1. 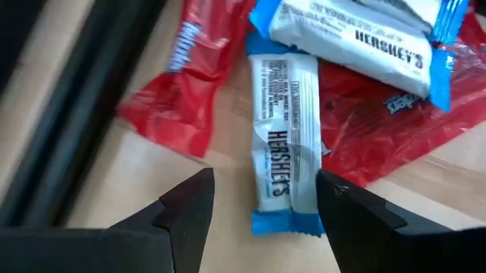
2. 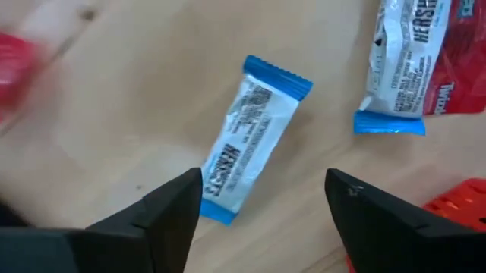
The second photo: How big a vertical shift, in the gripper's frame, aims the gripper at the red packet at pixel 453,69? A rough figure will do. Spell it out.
two inches up
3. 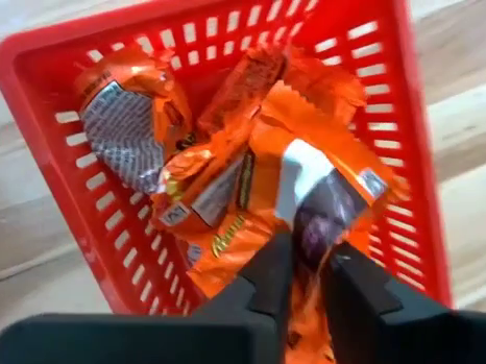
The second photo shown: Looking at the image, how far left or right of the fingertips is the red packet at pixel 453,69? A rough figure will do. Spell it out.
four inches right
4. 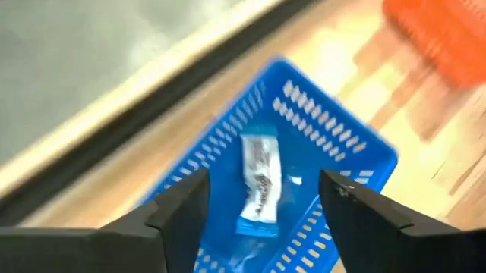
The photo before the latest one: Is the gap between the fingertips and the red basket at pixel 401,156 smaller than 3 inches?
yes
